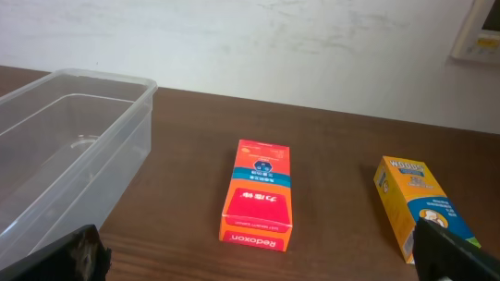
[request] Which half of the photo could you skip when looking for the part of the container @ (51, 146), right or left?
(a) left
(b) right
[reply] (b) right
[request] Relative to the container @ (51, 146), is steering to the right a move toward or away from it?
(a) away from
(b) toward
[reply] (a) away from
